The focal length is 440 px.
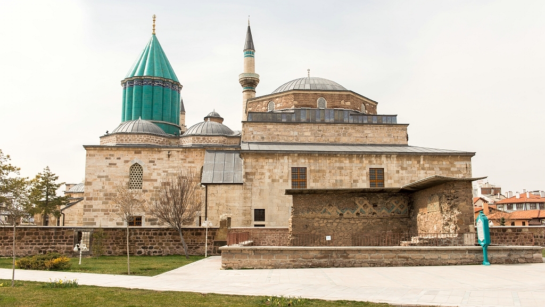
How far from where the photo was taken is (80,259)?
13.5 m

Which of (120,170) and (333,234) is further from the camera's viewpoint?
(120,170)

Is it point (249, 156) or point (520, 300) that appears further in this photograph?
point (249, 156)

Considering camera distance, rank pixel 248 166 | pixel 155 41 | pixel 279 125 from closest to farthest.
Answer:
pixel 248 166
pixel 279 125
pixel 155 41

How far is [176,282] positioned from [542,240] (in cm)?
1466

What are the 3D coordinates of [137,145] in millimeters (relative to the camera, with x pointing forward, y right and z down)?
(26047, -7935, -452)

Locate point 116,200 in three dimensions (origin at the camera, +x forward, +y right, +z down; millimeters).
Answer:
(24281, -8530, 2543)

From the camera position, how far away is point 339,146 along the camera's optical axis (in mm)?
25016

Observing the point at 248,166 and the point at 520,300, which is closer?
the point at 520,300

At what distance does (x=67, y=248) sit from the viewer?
1656cm

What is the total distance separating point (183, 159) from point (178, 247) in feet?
32.4

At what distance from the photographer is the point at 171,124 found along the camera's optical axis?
3522 centimetres

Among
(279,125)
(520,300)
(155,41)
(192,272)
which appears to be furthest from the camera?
(155,41)

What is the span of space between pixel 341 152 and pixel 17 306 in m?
17.4

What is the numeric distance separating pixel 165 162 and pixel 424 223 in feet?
52.2

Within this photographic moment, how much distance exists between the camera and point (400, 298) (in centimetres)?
691

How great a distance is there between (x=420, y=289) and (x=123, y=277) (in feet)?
21.1

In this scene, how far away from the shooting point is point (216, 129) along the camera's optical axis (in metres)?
29.5

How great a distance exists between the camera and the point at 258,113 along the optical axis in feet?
84.8

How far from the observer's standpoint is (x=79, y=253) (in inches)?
647

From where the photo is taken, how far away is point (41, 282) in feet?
30.3

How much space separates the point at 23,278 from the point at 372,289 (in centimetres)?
779

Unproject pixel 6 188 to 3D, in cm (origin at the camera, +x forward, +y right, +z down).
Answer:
(2530, -1512, 198)
